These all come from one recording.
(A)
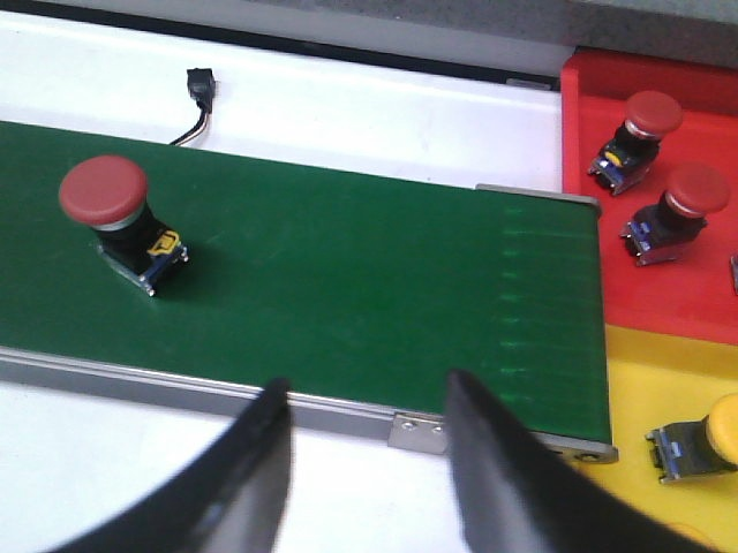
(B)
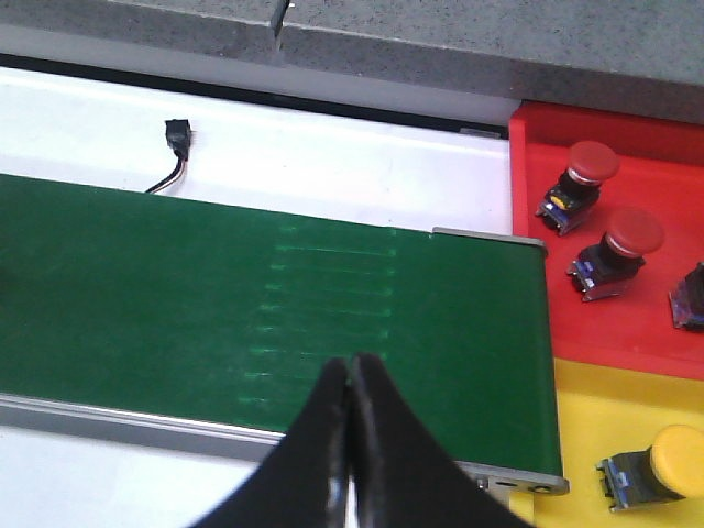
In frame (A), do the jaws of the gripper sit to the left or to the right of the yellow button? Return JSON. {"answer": "left"}
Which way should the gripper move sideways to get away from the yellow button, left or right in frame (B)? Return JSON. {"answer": "left"}
